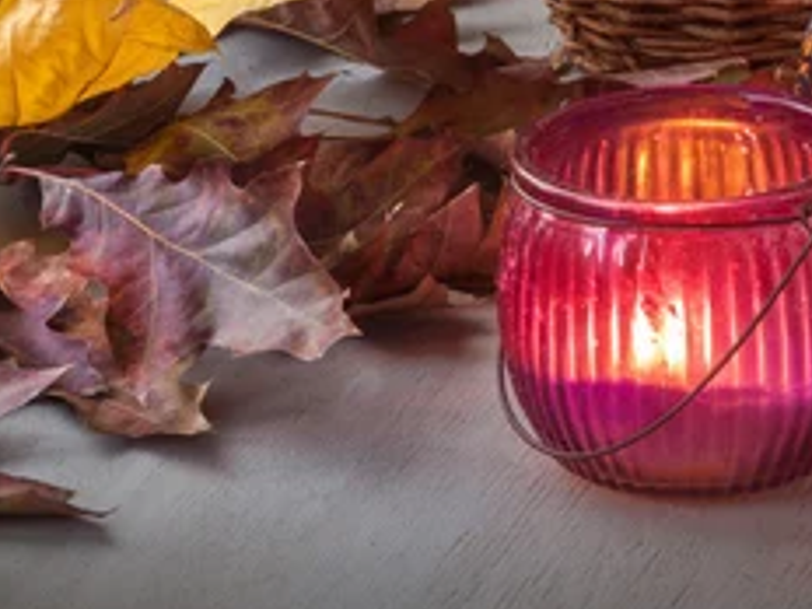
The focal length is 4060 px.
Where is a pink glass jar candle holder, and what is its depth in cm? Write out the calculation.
Position in the image: (691, 288)
Endpoints: (684, 491), (698, 89)
Size in pixels = sqrt((698 - 684)**2 + (491 - 89)**2) = 402 px
Physical size ~ 8.0 cm
Depth = focal length * physical size / size in pixels = 4060 * 8.0 / 402 = 80.8 cm
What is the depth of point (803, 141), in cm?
83.9
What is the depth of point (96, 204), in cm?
87.4
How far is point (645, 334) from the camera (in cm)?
80.7
